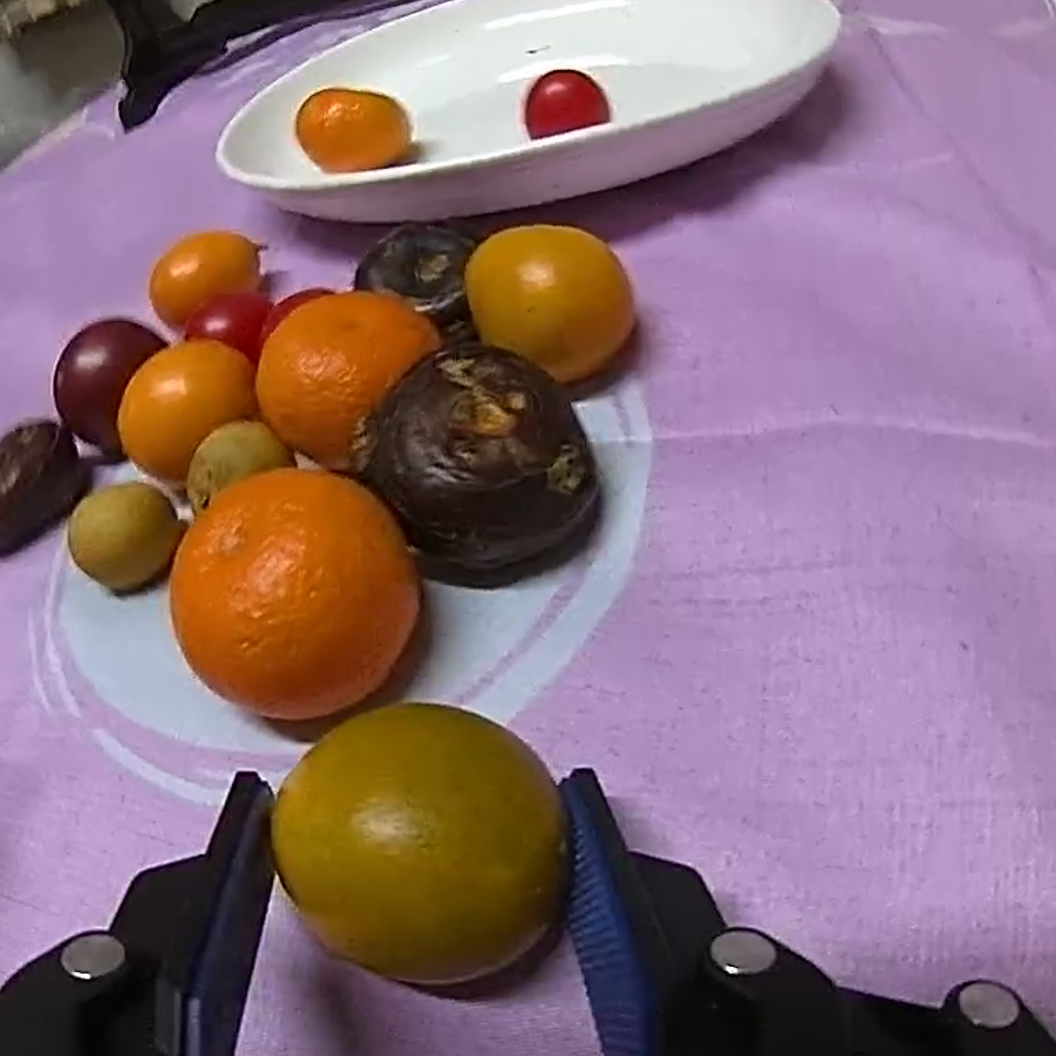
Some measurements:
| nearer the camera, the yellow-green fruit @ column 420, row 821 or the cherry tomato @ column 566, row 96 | yellow-green fruit |
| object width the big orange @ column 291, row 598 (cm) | 4.4 |
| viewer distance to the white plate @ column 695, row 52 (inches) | 12.0 |
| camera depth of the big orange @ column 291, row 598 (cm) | 13.6 |
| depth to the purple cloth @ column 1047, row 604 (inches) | 4.5 |
